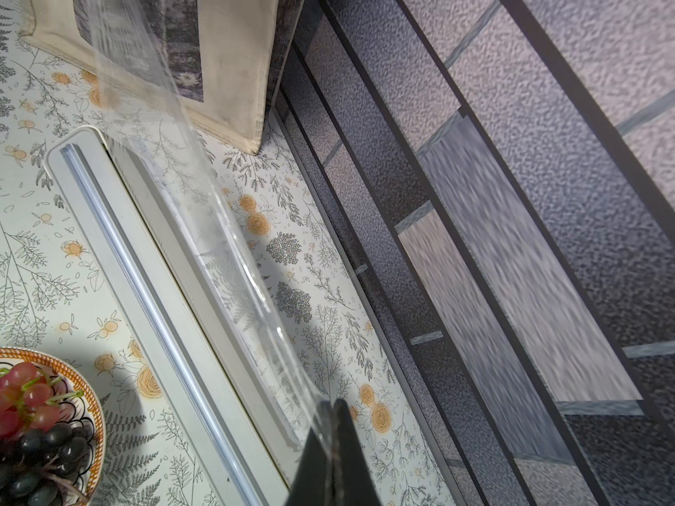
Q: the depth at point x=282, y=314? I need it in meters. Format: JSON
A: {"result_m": 0.446}
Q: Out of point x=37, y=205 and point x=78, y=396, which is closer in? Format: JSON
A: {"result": "point x=78, y=396"}
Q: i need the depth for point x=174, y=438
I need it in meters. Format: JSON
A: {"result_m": 0.321}
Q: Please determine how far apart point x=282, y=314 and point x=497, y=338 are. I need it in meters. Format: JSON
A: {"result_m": 0.313}
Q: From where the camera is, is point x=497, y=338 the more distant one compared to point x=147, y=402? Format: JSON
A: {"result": true}
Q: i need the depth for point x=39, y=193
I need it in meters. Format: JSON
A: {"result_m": 0.345}
